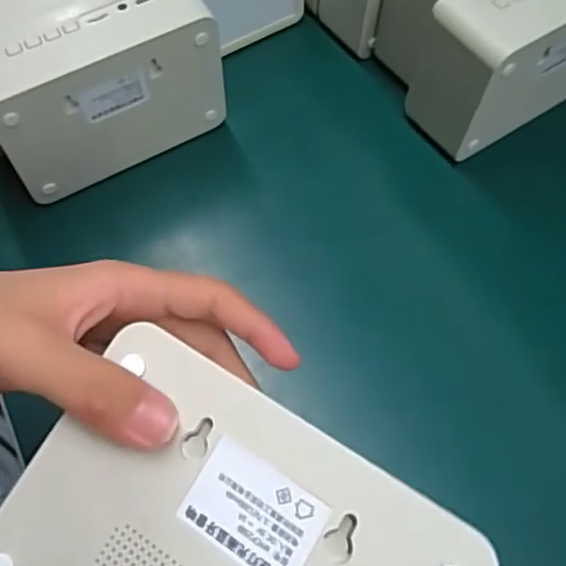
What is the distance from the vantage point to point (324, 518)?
0.210m

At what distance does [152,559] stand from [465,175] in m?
0.309

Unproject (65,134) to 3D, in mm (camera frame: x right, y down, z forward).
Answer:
(-128, -87, 362)

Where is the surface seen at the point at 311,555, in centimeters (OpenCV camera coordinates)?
(0.8, 8.0, 20.8)

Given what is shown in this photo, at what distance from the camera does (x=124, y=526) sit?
211mm

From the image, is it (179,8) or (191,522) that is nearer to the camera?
(191,522)

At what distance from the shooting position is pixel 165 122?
40.2cm

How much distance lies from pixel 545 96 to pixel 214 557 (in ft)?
1.153

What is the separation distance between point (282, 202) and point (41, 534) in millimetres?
262

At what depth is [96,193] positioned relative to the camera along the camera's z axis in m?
0.415

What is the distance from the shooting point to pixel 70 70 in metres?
0.326

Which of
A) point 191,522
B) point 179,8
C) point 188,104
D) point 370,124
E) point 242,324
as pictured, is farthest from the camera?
point 370,124

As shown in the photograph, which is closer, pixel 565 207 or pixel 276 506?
pixel 276 506

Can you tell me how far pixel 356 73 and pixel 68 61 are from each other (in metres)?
0.217

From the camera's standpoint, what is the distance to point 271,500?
0.694ft

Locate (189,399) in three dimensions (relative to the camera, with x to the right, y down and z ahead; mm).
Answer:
(-31, 38, 219)

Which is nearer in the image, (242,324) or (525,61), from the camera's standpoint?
(242,324)

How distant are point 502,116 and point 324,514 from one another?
286mm

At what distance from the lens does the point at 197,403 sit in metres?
0.219

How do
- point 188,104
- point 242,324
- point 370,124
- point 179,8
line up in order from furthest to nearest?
point 370,124, point 188,104, point 179,8, point 242,324

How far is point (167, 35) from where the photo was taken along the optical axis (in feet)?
1.110

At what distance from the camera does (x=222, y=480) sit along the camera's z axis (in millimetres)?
213

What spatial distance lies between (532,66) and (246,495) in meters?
0.288
